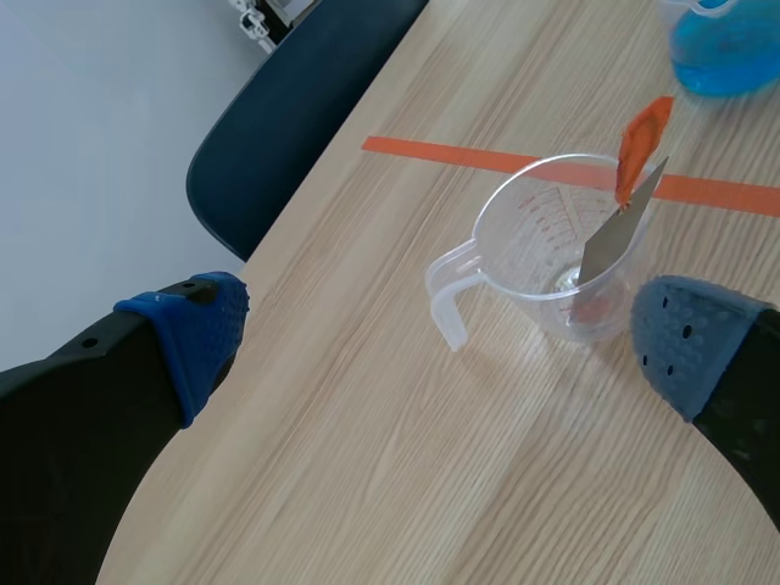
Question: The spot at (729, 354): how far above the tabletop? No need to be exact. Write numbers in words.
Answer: twenty centimetres

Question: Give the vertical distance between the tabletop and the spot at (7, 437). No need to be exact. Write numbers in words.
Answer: twenty-seven centimetres

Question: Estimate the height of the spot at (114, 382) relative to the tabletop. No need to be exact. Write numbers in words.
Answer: twenty-six centimetres

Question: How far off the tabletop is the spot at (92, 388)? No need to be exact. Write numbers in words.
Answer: twenty-six centimetres

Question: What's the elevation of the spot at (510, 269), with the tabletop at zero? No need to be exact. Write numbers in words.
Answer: four centimetres

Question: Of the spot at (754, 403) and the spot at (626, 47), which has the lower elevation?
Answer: the spot at (626, 47)

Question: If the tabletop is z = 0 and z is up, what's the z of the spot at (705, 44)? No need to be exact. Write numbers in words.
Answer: five centimetres

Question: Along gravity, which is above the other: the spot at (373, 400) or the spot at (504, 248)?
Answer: the spot at (504, 248)

